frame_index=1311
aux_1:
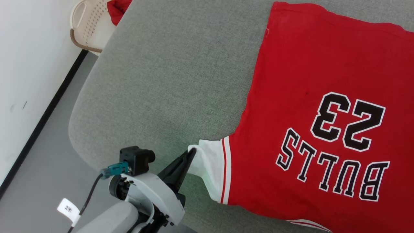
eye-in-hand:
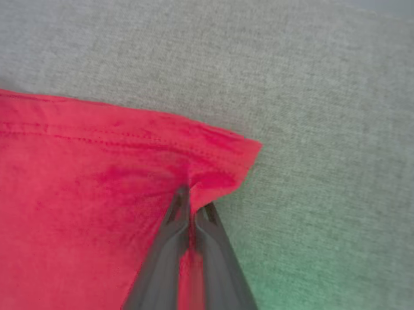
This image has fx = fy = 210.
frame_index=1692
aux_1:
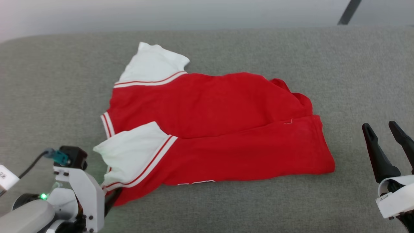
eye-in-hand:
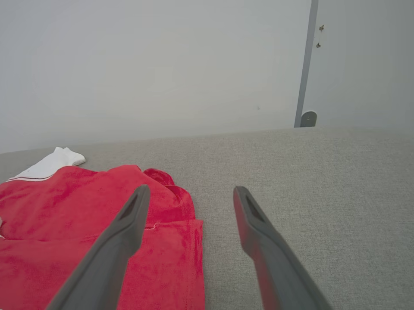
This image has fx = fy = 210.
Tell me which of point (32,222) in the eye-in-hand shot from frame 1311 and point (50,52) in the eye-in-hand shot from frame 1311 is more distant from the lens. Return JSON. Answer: {"result": "point (50,52) in the eye-in-hand shot from frame 1311"}
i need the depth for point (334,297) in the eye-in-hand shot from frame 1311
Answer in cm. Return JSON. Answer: {"result_cm": 10.4}
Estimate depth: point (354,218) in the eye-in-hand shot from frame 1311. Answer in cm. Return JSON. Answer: {"result_cm": 10.7}
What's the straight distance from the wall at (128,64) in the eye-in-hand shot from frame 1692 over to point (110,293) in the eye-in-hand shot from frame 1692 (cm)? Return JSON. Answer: {"result_cm": 59.4}
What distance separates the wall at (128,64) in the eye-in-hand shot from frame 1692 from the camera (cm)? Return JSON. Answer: {"result_cm": 55.0}
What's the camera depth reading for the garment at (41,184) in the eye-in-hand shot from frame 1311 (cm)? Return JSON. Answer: {"result_cm": 9.1}
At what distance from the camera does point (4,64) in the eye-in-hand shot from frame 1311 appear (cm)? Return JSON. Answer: {"result_cm": 11.5}
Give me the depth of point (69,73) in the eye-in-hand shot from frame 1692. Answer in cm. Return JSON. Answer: {"result_cm": 56.9}
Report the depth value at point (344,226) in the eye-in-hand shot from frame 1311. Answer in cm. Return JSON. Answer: {"result_cm": 10.7}
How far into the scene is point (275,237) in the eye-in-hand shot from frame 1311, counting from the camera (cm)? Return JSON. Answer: {"result_cm": 10.7}
